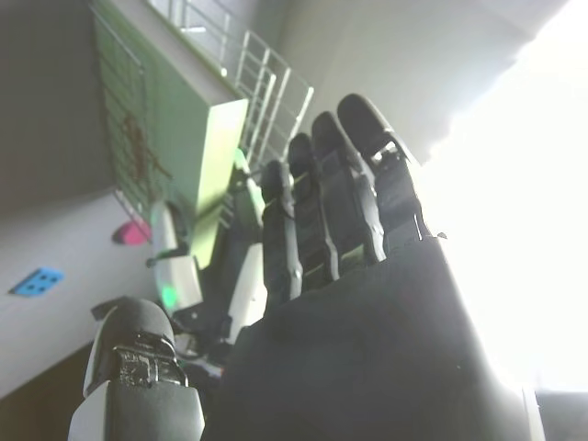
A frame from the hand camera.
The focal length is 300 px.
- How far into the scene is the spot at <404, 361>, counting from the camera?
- about 0.061 m
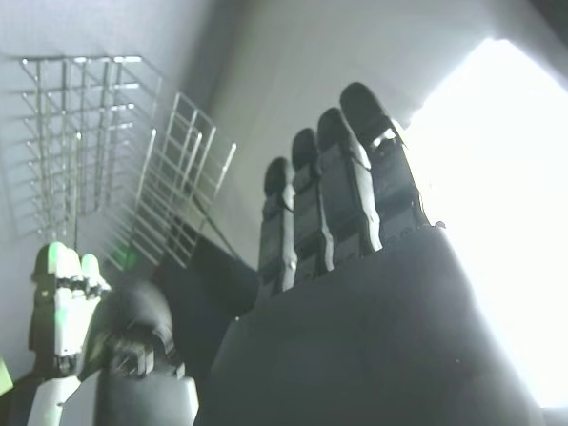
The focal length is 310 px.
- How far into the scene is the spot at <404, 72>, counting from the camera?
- about 0.368 m
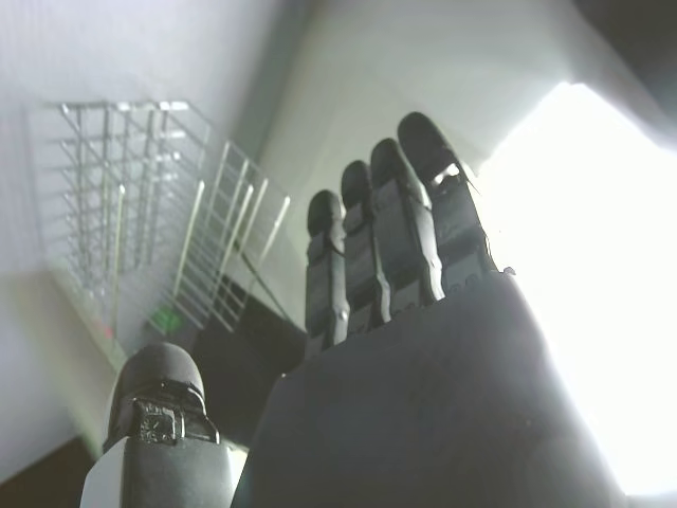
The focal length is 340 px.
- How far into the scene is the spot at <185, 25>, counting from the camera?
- about 0.289 m
